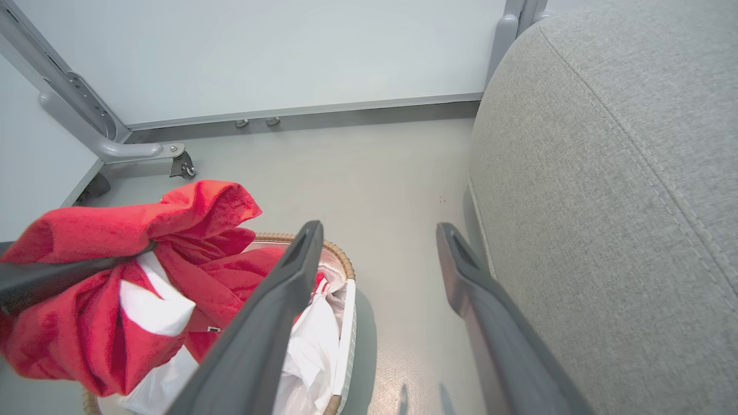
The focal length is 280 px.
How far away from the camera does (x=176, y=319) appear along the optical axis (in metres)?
0.170

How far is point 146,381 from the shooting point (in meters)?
0.342

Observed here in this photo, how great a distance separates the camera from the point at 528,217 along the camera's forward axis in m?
0.249

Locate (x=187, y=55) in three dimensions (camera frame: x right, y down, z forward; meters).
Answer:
(-0.392, -0.329, 0.604)

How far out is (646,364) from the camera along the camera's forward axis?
5.55 inches

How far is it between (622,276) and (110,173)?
1065 millimetres

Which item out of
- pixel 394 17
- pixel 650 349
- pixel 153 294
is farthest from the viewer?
pixel 394 17

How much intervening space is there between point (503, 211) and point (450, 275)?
248 mm

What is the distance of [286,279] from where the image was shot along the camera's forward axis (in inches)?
3.14

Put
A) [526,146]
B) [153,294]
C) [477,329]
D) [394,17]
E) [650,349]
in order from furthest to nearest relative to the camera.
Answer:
[394,17]
[526,146]
[153,294]
[650,349]
[477,329]

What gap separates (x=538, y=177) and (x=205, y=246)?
272mm

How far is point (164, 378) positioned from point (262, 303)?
0.416m

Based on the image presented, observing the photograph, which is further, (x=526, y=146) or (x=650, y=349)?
(x=526, y=146)

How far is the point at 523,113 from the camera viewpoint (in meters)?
0.275

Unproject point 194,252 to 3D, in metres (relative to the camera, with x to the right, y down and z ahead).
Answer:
(-0.124, 0.033, 0.202)

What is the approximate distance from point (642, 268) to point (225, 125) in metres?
0.933

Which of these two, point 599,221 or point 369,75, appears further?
point 369,75

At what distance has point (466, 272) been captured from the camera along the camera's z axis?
0.083 metres

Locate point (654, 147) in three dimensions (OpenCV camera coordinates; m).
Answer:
(0.178, -0.037, 0.169)

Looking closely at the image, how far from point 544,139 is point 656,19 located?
0.461 ft

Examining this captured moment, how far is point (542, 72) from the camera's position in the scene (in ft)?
0.871

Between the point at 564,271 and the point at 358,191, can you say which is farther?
the point at 358,191

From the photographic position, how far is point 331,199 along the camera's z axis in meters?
0.611
